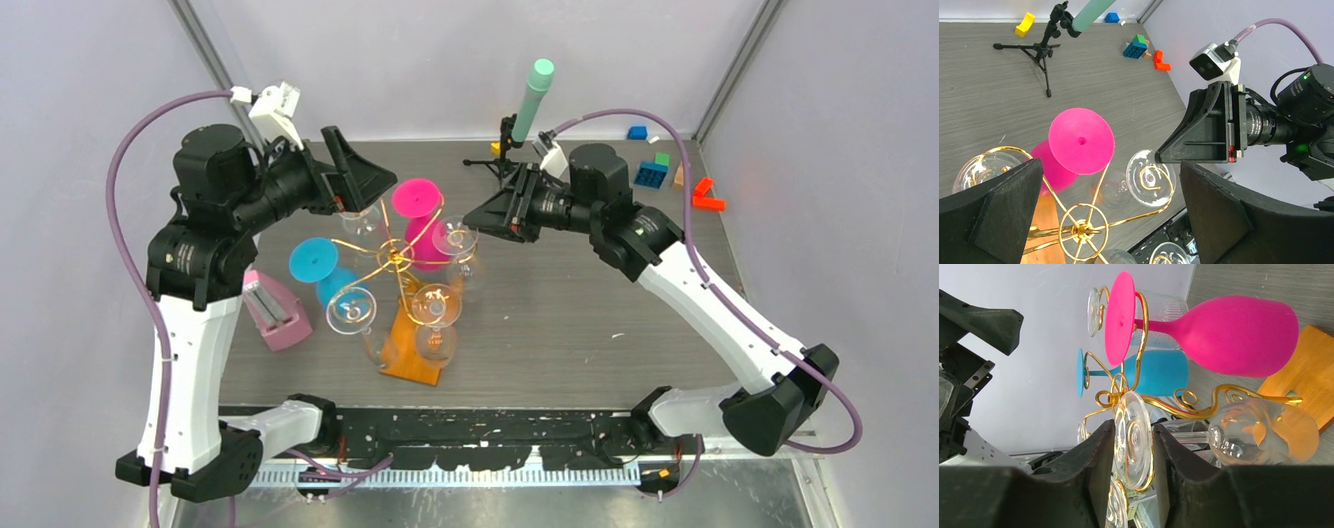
With respect to the fingers, the hub @ (1082, 228) is located on the left.
The camera is separated from the hub @ (1082, 228) by 246 mm.
